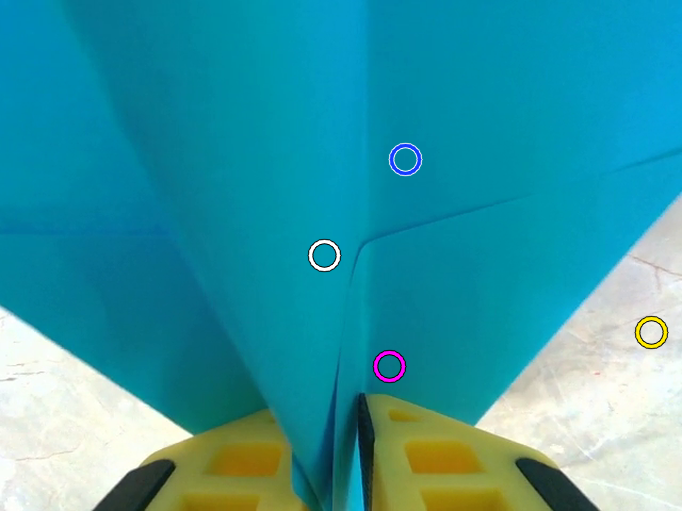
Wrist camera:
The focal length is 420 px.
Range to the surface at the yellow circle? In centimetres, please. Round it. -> Approximately 8 cm.
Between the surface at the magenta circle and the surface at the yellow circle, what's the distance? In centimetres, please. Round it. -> They're about 5 cm apart.
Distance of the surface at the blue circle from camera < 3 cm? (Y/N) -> N
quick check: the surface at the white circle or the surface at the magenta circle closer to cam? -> That would be the surface at the white circle.
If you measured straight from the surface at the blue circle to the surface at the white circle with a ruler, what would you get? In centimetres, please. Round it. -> Approximately 2 cm.
